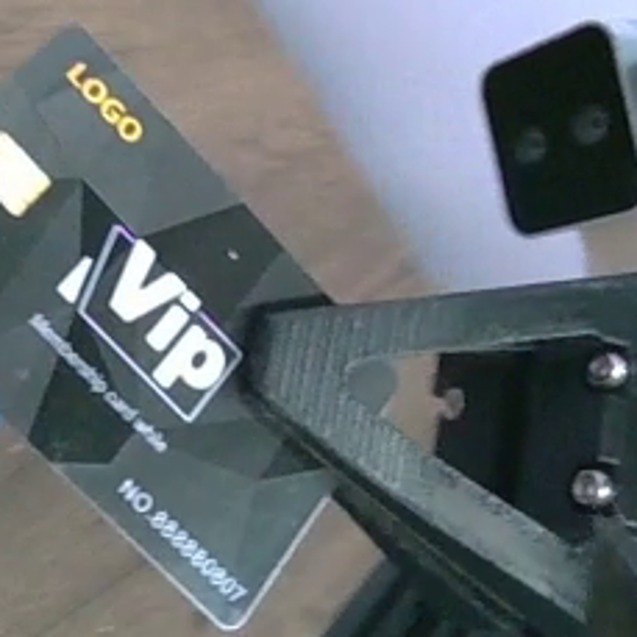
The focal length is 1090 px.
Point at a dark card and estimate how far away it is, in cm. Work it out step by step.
Location: (70, 260)
Edge pixels: (30, 439), (251, 218)
Size in pixels = sqrt((251 - 30)^2 + (439 - 218)^2) = 313 px
Physical size ≈ 5.0 cm
Depth = focal length * physical size / size in pixels = 1090 * 5.0 / 313 = 17.4 cm
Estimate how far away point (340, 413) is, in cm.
17.5
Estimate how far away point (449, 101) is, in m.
0.725
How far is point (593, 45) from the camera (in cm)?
23.1
